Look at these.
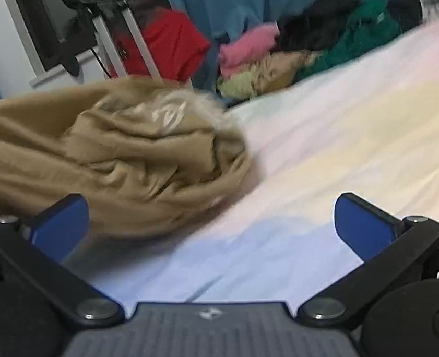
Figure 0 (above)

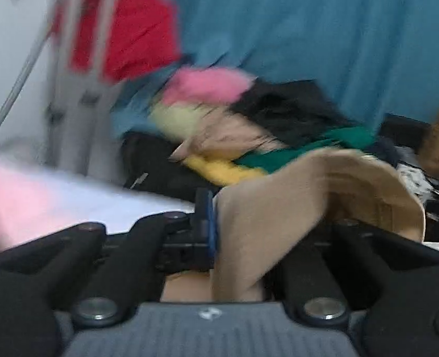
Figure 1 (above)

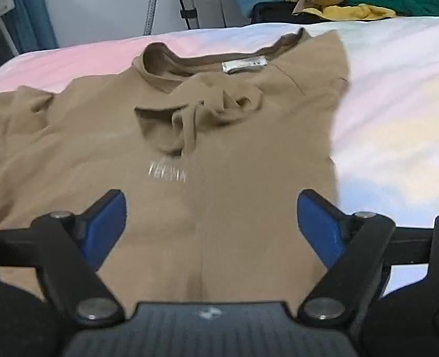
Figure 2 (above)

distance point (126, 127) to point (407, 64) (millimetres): 350
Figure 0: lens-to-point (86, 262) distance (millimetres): 378
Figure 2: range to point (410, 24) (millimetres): 498
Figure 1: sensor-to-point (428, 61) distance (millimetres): 1395
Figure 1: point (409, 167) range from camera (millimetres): 1210
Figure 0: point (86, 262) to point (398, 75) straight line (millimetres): 438
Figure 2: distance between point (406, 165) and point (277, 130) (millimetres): 125
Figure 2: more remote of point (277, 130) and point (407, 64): point (407, 64)
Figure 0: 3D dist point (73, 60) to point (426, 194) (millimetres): 1702
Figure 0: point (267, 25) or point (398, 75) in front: point (398, 75)
